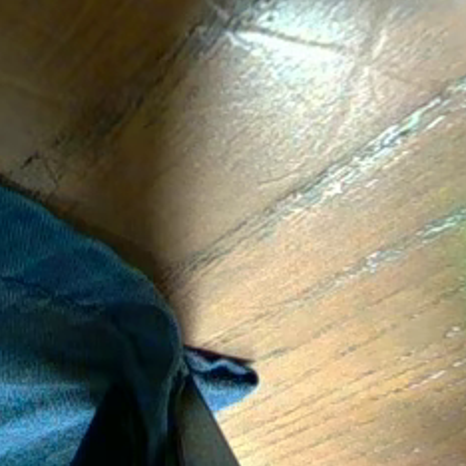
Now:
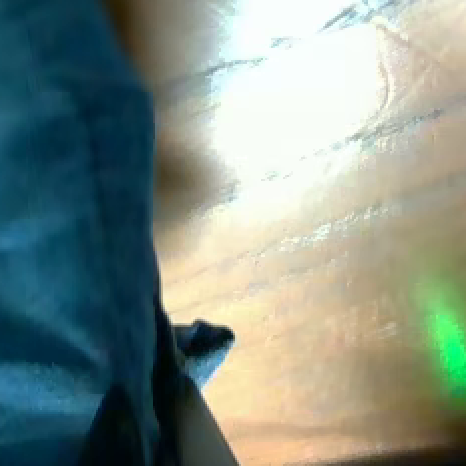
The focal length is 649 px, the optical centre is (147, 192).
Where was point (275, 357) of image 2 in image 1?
[302, 426]
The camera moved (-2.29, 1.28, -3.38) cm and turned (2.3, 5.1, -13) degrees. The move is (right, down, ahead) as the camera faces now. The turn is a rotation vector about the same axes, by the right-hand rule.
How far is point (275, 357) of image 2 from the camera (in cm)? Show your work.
Match in image 1: (302, 426)
Lens distortion: small
Without the rotation = (302, 426) rotated by (-2.3, -5.1, 13) degrees = (185, 475)
Disparity in y = 475 - 357 = 118 px
Pixels from centre = 475 - 192 = 283 px
Depth = (focal length · move down - pixels from centre · move ahead) / disparity = (649 · 1.28 - 283 · (-3.38)) / 118 = (830.72 - (-956.54)) / 118 = 1787.26 / 118 = 15.1 cm
